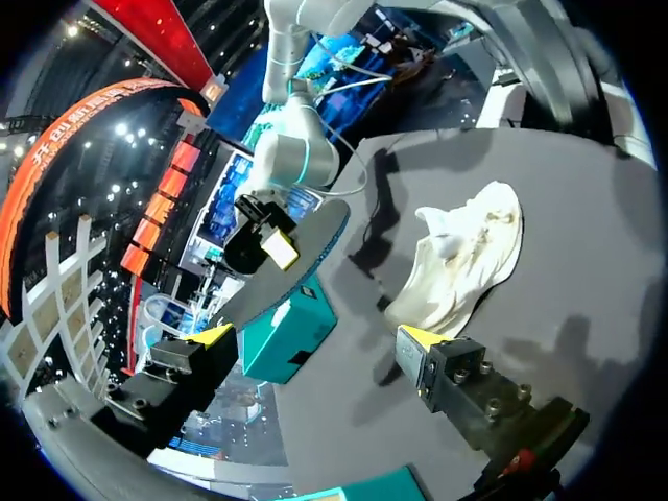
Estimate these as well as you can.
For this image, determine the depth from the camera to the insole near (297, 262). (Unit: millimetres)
I'd say 201 millimetres.

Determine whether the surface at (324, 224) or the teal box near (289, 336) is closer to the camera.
The surface at (324, 224) is in front.

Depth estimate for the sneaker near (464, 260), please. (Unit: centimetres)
It's roughly 23.3 centimetres from the lens.

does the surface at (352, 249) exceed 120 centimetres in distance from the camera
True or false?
false

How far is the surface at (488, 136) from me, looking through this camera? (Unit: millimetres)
346 millimetres.

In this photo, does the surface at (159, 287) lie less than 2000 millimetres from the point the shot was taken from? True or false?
false

